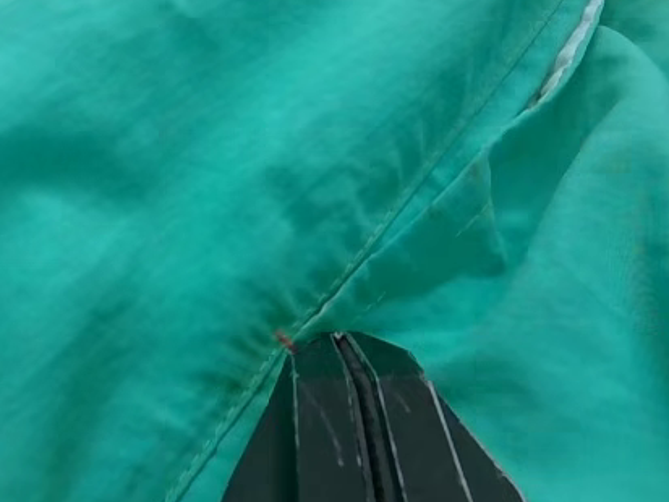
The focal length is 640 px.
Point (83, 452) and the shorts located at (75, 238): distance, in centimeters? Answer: ~3 cm
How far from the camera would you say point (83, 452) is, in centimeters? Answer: ~8 cm
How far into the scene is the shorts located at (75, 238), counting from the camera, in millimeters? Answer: ~80 mm
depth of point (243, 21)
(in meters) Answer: ~0.10 m
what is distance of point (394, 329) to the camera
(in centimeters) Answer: ~10 cm
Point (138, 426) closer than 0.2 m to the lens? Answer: yep
